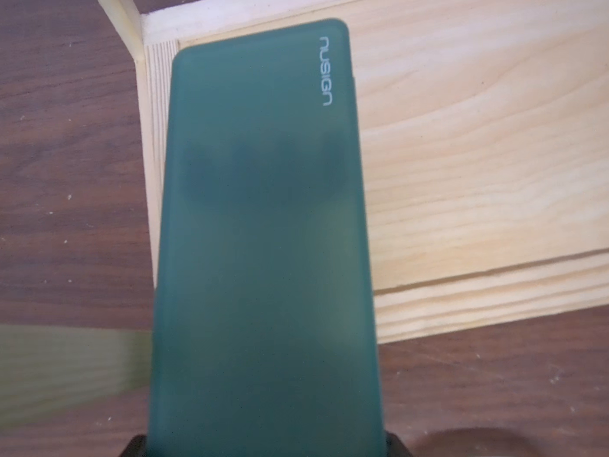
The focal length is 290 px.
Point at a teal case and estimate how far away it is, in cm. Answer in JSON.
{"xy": [301, 289], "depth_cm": 8.7}
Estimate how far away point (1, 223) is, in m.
0.174
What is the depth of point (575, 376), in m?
0.136
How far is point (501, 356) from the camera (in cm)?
13.9
